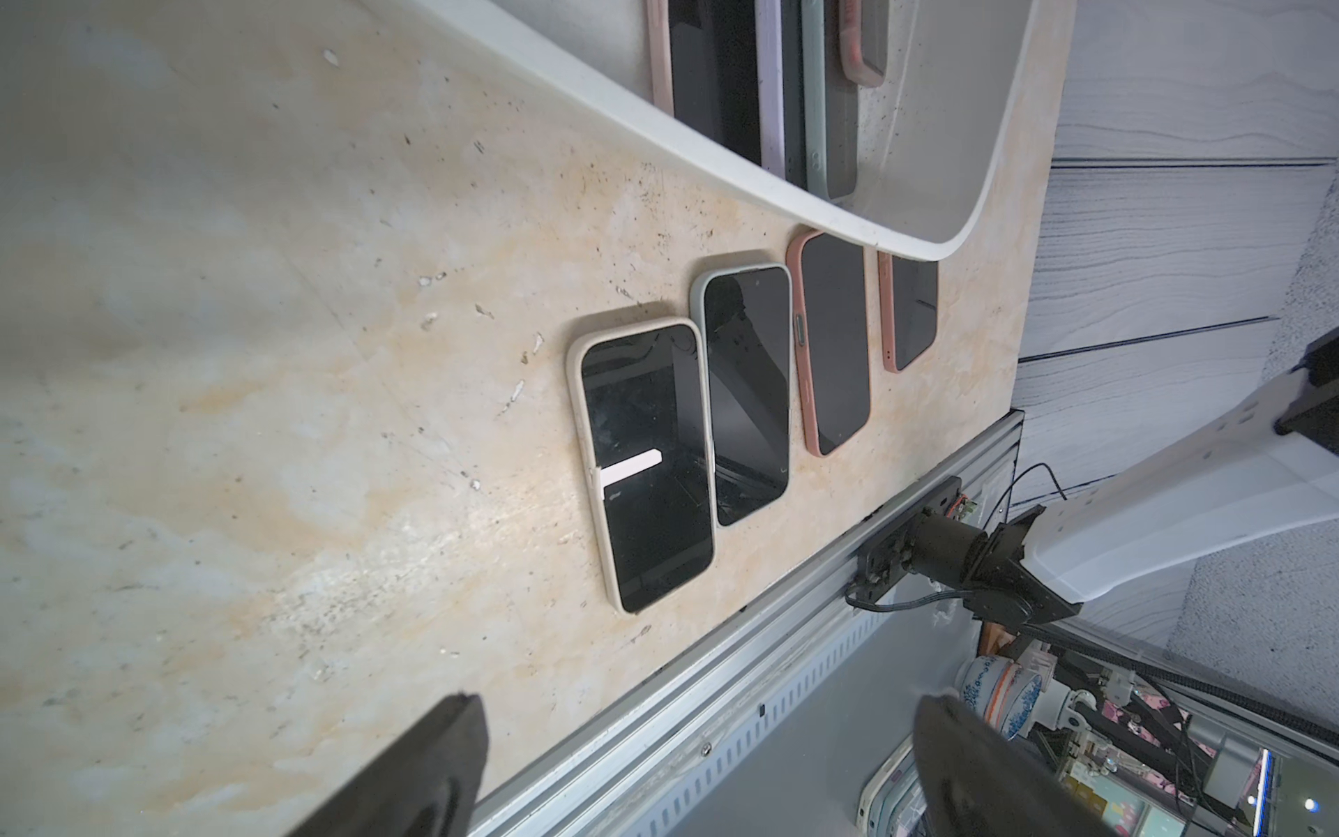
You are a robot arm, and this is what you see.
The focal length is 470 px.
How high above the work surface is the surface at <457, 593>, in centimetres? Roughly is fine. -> Roughly 0cm.
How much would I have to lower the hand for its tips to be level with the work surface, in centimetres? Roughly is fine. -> Roughly 14cm.
